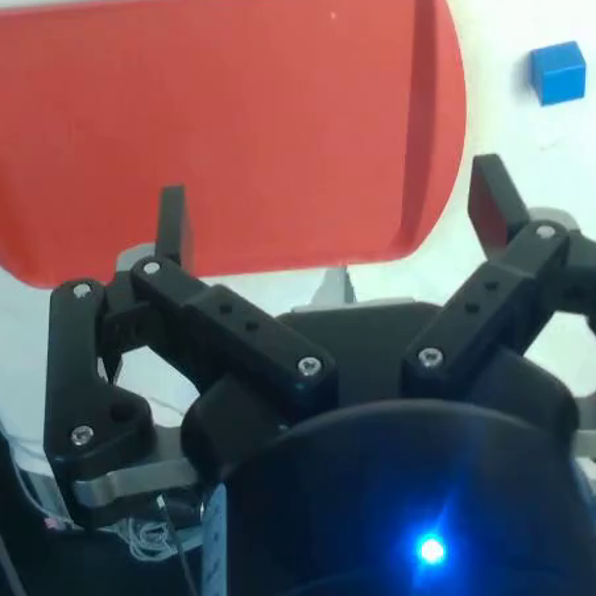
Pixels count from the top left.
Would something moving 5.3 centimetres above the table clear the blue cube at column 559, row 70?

yes

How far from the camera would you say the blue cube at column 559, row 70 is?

54.1 centimetres

